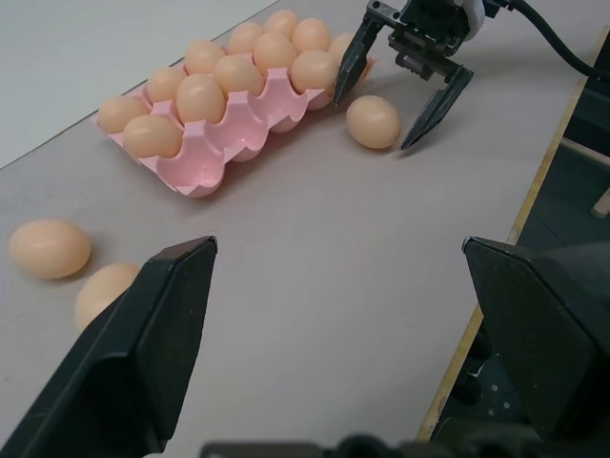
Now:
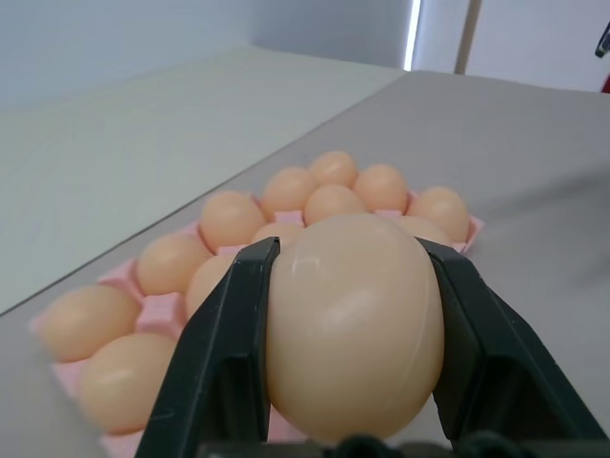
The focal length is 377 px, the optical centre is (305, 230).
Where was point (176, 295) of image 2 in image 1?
[170, 101]
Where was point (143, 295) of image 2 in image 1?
[151, 104]
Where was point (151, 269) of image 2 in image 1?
[155, 87]
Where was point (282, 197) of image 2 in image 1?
[240, 44]
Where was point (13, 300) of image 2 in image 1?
[76, 119]
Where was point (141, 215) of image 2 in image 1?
[148, 67]
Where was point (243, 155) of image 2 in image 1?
[224, 19]
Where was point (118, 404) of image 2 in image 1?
[144, 144]
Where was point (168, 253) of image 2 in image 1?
[164, 77]
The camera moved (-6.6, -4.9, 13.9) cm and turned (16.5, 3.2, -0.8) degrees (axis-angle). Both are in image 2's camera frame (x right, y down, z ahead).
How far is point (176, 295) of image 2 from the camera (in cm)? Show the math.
Same point in image 1: (170, 101)
Lens distortion: small
Corrected for the turn = (170, 101) rotated by (-16.5, -3.2, 0.8) degrees = (155, 211)
Parallax in y = 211 − 295 = -84 px
Pixels from centre = 211 − 230 = -19 px
Depth = (focal length × move down − pixels from centre × move ahead) ÷ parallax = (377 × (-4.9) − (-19) × 13.9) ÷ (-84) = (-1847.3 − (-264.1)) ÷ (-84) = -1583.2 ÷ (-84) = 18.8 cm
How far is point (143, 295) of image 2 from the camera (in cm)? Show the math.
Same point in image 1: (151, 104)
Lens distortion: small
Corrected for the turn = (151, 104) rotated by (-16.5, -3.2, 0.8) degrees = (136, 213)
Parallax in y = 213 − 295 = -82 px
Pixels from centre = 213 − 230 = -17 px
Depth = (focal length × move down − pixels from centre × move ahead) ÷ parallax = (377 × (-4.9) − (-17) × 13.9) ÷ (-82) = (-1847.3 − (-236.3)) ÷ (-82) = -1611 ÷ (-82) = 19.6 cm
